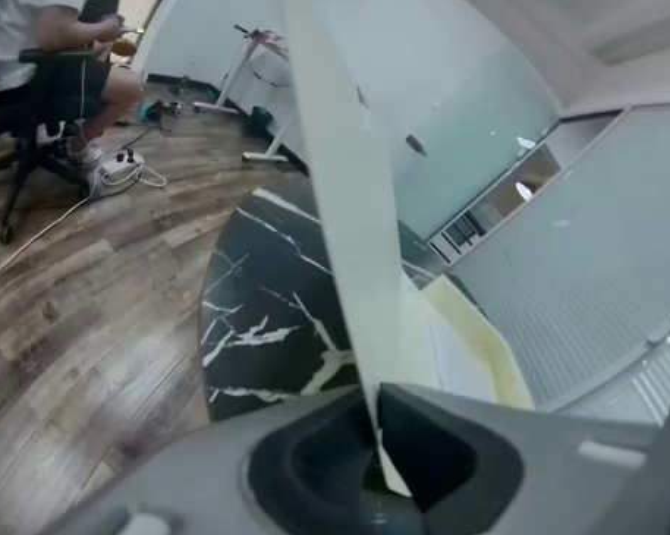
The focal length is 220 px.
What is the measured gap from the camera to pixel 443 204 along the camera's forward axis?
1908mm

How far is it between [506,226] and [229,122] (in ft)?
8.522

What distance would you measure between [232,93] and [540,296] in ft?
10.676

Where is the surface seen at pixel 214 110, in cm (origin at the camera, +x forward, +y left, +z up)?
(193.3, 127.9, 160.6)

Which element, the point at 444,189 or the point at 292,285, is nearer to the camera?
the point at 292,285

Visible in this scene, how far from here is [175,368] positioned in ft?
2.084

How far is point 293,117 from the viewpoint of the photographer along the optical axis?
1.677 metres

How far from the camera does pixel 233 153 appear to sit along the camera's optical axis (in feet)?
5.507

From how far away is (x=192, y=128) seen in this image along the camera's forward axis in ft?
5.008

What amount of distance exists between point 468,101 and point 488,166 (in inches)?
23.77

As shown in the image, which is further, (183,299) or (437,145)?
(437,145)

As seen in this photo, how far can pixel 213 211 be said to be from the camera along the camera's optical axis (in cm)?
118.0

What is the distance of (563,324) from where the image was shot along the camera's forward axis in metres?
0.458

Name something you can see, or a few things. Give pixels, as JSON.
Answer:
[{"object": "table", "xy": [264, 327]}, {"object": "cover", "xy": [332, 169]}]

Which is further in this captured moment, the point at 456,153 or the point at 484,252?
the point at 456,153

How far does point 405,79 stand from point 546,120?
53.13 inches

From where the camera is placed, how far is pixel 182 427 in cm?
53.4

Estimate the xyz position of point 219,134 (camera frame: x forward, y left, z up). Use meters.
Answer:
(1.718, 1.039, 1.162)
